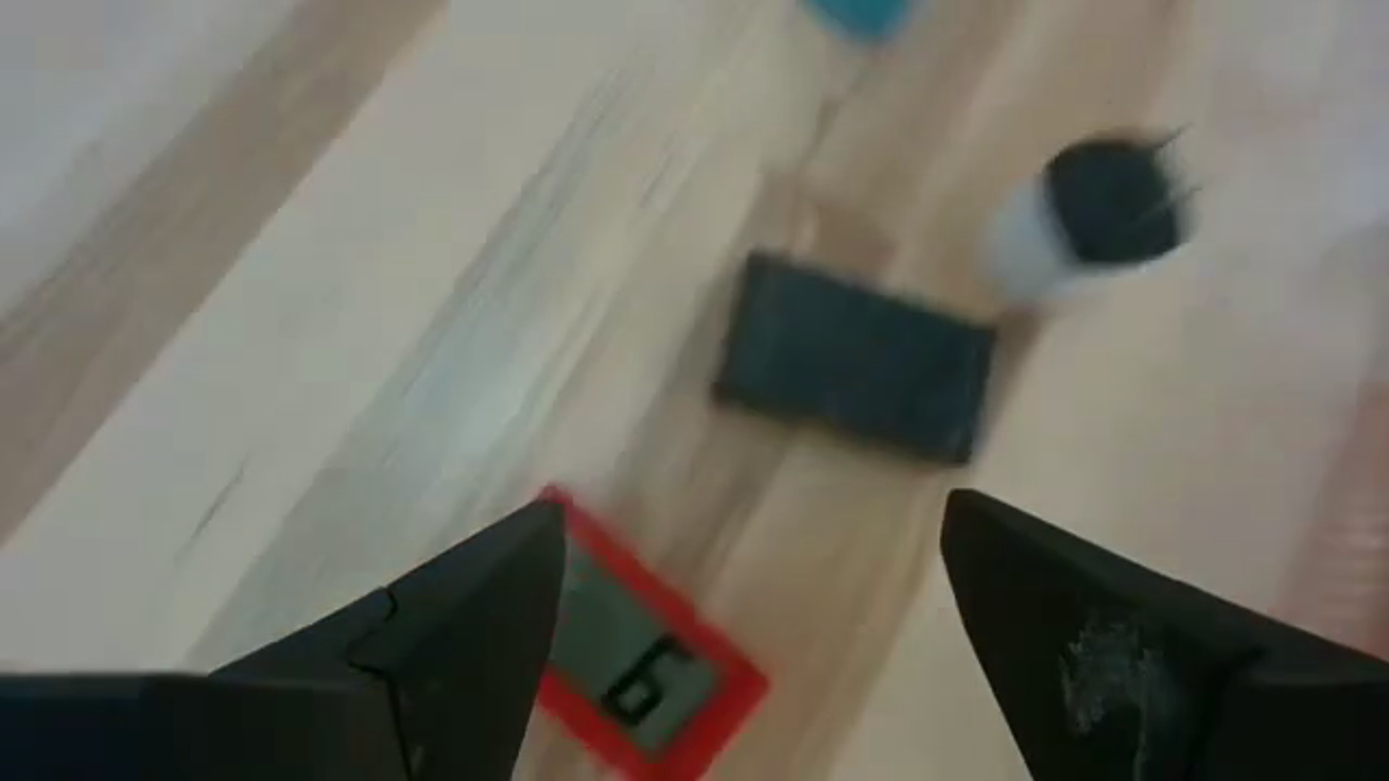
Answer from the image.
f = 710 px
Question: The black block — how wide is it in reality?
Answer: 0.035 metres

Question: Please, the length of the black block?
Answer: 0.061 metres

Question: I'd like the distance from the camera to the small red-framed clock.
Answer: 0.155 metres

